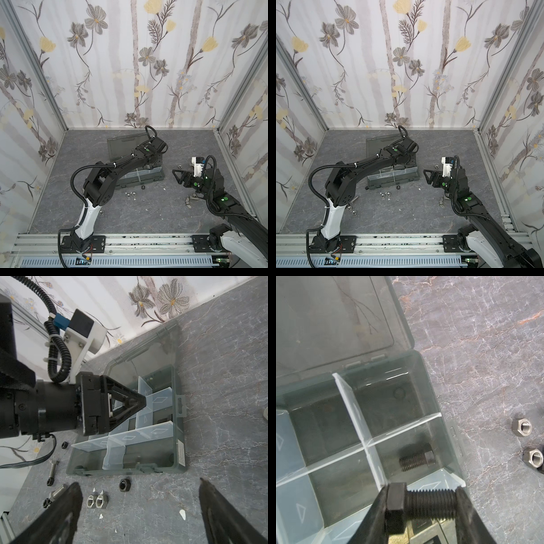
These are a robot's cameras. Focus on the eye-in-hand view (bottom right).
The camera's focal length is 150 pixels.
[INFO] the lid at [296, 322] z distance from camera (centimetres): 18
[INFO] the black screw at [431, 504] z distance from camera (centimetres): 8
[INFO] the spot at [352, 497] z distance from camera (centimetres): 17
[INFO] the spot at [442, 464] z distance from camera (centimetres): 19
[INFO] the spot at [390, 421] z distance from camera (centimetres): 18
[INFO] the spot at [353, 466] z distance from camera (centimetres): 17
